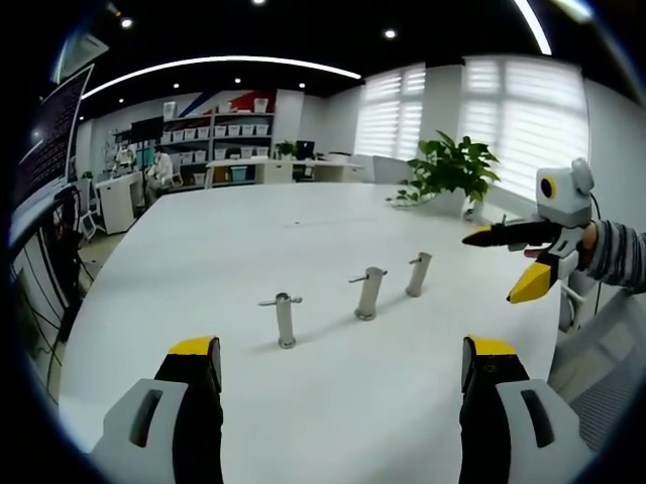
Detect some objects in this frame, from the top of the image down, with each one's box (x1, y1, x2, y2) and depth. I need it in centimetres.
1. white window blind: [354, 65, 425, 160]; 311.0 cm
2. white storage bin: [254, 98, 268, 113]; 391.0 cm
3. white storage bin: [255, 124, 268, 136]; 413.8 cm
4. white storage bin: [214, 126, 226, 137]; 366.9 cm
5. white storage bin: [184, 128, 196, 141]; 337.4 cm
6. green potted plant: [394, 131, 500, 216]; 73.6 cm
7. white storage bin: [241, 147, 254, 159]; 414.6 cm
8. white storage bin: [214, 149, 227, 160]; 387.8 cm
9. white storage bin: [195, 150, 206, 163]; 369.1 cm
10. white desk: [205, 158, 363, 189]; 258.9 cm
11. white desk: [60, 184, 560, 484]; 24.7 cm

